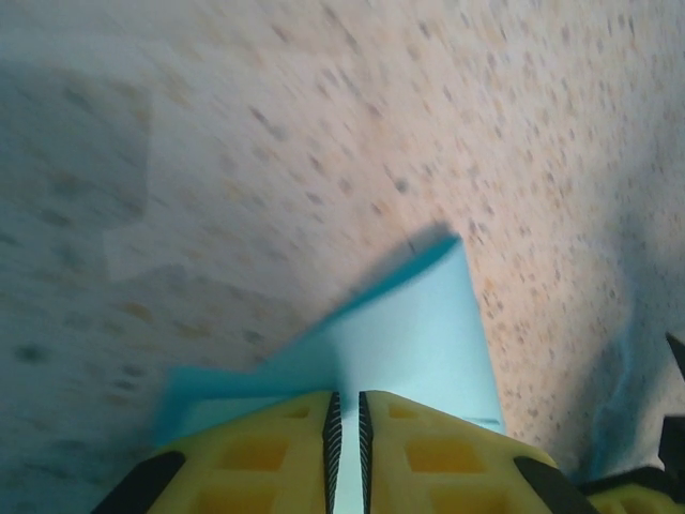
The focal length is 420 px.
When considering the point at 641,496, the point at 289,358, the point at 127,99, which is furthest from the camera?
the point at 641,496

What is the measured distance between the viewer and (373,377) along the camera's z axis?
0.325ft

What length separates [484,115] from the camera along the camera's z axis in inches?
4.13

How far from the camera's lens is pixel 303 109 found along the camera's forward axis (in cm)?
7.8

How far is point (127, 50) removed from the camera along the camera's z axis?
0.061 m

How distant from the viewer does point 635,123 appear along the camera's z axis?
150mm

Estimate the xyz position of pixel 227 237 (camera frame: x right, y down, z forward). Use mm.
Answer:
(-20, -3, 74)

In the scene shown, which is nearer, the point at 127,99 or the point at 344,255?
the point at 127,99

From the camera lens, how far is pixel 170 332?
0.072 meters

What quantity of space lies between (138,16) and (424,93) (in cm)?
5.8

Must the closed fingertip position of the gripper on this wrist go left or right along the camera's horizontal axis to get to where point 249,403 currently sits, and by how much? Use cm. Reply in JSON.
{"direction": "left", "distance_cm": 1.9}

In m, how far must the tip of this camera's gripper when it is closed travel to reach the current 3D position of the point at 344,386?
0.005

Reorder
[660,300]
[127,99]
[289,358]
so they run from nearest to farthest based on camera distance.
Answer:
[127,99], [289,358], [660,300]

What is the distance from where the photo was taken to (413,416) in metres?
0.077

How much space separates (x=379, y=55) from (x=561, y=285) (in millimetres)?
102

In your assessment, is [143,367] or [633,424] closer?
[143,367]

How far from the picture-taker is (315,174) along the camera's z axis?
81mm

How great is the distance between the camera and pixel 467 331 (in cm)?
11.7

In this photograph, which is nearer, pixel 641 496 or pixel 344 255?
pixel 344 255

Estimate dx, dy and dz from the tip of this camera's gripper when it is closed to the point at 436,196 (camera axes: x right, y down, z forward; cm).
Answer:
(2.1, -4.9, 0.8)

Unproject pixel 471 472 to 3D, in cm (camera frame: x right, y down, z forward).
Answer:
(1.9, 3.2, 6.1)

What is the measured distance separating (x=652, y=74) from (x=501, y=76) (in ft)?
0.285

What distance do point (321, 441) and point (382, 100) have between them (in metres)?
0.067

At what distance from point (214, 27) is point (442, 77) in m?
0.052

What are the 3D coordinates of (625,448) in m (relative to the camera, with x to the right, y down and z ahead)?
(0.141, 0.095, 0.205)

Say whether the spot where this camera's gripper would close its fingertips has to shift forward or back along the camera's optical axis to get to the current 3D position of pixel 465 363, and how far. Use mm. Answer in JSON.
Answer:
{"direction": "forward", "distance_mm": 26}

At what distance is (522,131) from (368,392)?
0.082 metres
